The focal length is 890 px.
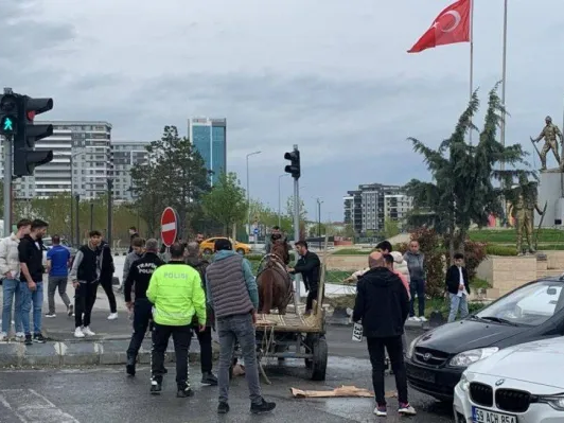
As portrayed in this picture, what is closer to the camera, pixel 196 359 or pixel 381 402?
pixel 381 402

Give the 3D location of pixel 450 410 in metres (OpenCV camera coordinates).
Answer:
(1.80, 2.14, 9.48)

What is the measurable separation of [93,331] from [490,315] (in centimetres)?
849

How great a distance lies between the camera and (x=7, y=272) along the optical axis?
513 inches

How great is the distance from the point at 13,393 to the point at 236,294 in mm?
2977

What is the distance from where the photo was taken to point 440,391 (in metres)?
9.00

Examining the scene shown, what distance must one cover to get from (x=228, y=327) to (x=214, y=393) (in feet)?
4.29

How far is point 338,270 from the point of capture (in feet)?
107

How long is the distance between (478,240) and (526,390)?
31.7m

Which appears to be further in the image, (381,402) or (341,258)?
(341,258)

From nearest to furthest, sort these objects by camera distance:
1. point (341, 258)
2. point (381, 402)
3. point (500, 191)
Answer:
point (381, 402)
point (500, 191)
point (341, 258)

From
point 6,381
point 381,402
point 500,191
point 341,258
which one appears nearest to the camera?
point 381,402

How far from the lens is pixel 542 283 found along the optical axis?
10.3m

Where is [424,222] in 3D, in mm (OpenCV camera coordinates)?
(3451, 257, 21425)

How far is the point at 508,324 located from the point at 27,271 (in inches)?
276

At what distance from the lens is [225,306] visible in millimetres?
9165

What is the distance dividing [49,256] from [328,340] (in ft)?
19.1

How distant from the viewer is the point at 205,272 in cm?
1034

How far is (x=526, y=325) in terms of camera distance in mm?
9295

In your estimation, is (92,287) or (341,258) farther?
(341,258)

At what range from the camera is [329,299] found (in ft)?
75.5

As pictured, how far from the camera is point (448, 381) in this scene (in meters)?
8.88

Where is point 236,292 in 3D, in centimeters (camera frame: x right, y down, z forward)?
(-47, 84, 922)
